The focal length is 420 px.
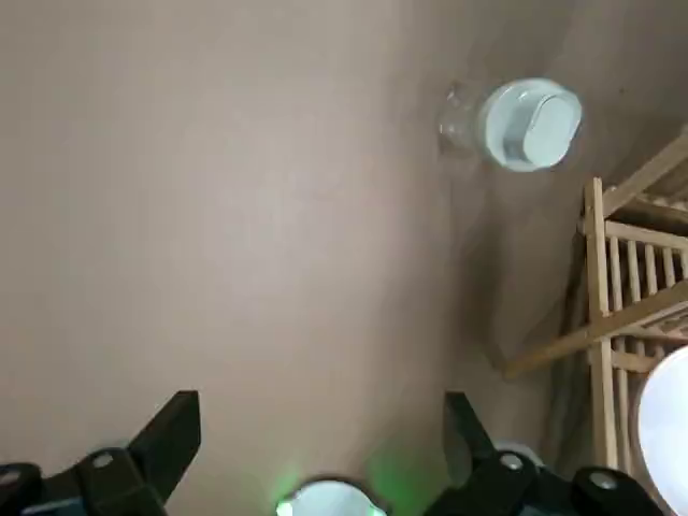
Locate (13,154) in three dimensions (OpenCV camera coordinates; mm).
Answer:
(-426, -141, 530)

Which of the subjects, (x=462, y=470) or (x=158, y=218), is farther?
(x=158, y=218)

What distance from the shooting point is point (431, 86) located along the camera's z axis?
19.21 inches

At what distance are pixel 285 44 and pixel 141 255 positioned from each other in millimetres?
337

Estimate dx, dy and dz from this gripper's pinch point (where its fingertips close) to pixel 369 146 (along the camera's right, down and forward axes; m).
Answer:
(0.037, -0.195, 0.359)

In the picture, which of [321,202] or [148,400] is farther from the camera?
[148,400]

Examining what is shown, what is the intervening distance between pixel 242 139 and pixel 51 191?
10.64 inches

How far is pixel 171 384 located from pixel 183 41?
485mm

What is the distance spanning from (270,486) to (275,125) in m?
0.593

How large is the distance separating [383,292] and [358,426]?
0.237m

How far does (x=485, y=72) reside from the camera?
48.1 cm

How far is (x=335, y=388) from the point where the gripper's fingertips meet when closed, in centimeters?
50.9

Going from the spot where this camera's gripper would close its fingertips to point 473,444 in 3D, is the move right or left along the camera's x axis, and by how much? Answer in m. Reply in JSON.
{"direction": "right", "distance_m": 0.041}

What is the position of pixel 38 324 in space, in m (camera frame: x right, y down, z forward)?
(-0.459, 0.090, 0.616)

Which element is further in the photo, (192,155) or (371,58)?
(192,155)

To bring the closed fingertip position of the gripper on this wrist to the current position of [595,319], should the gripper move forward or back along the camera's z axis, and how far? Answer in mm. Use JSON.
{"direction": "forward", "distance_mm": 295}

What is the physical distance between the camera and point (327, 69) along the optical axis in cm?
48.4

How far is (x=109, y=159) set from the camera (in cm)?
53.0

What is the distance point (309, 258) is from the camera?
57.1 centimetres

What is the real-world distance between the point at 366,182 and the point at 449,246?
0.467 feet

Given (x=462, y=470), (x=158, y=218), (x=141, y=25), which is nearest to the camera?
(x=462, y=470)

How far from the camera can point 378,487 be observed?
2.331 feet

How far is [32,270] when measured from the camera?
58.8 centimetres

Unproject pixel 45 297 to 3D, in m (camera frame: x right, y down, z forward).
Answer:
(-0.437, 0.048, 0.602)

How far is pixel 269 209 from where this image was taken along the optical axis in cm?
54.7

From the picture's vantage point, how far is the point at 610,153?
20.09 inches

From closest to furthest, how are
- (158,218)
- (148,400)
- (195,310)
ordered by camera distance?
(158,218)
(195,310)
(148,400)
